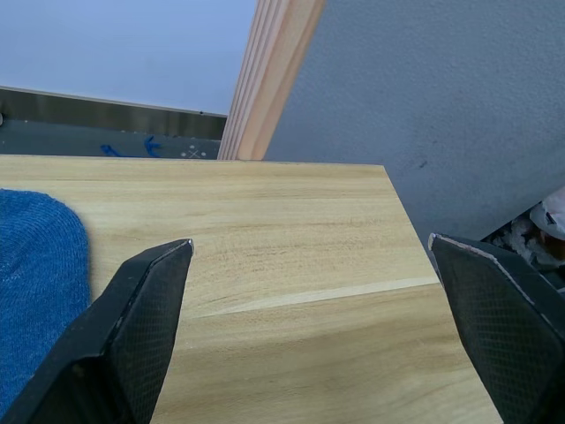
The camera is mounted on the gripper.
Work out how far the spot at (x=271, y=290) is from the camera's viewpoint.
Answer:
18.3 cm
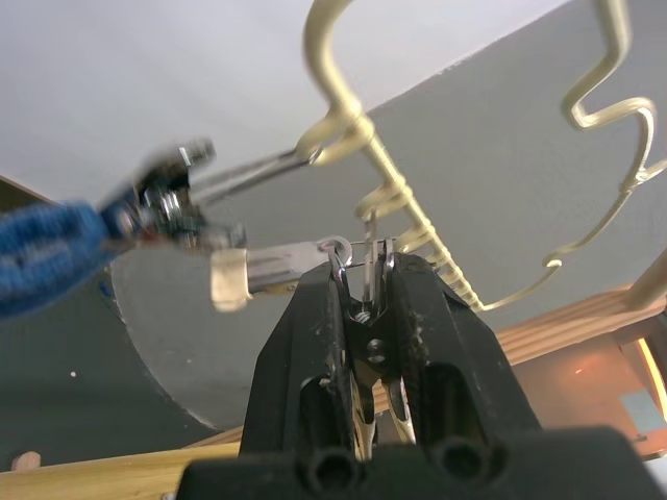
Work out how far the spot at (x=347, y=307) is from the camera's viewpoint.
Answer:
9.0 cm
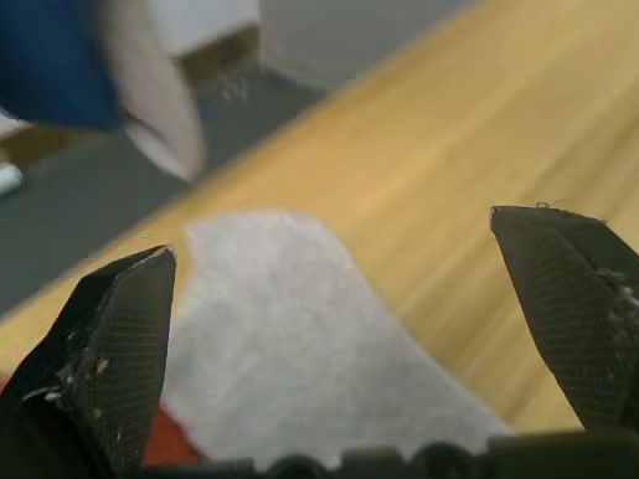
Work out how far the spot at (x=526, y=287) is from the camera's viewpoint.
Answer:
9.7 cm
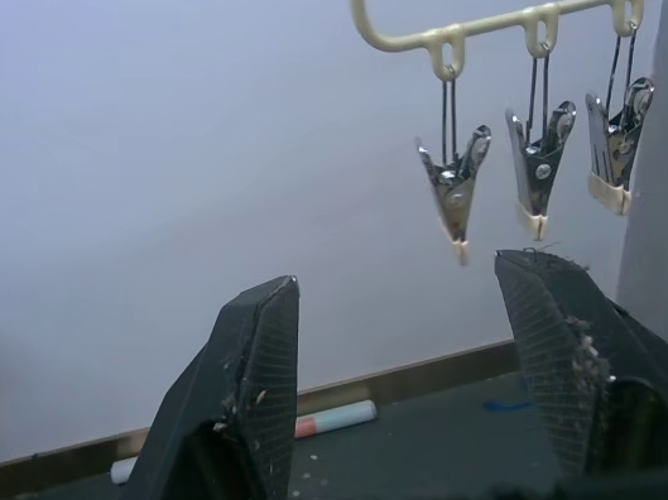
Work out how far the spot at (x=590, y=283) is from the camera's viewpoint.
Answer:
7.6 cm
